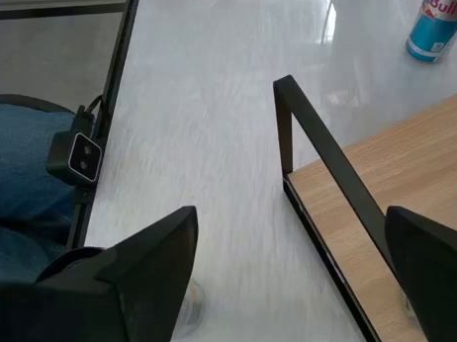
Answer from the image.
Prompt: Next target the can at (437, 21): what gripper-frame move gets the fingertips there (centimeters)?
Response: Measured from the fingertips in the gripper frame, the can at (437, 21) lies 17.7 cm to the right, 8.5 cm up and 28.4 cm forward.

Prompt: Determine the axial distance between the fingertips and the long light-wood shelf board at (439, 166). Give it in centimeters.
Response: Along where the gripper points, the separation between its tips and the long light-wood shelf board at (439, 166) is 17.4 cm.

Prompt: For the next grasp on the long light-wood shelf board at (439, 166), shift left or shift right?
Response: To reach the long light-wood shelf board at (439, 166), the hand has to go right.

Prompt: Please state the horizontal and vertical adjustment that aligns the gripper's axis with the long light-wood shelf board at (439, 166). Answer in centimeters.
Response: The alignment correction needed for the long light-wood shelf board at (439, 166) in the gripper's own frame is 14.6 cm to the right and 4.2 cm down.

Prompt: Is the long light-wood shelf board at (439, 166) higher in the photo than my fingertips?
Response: Yes.

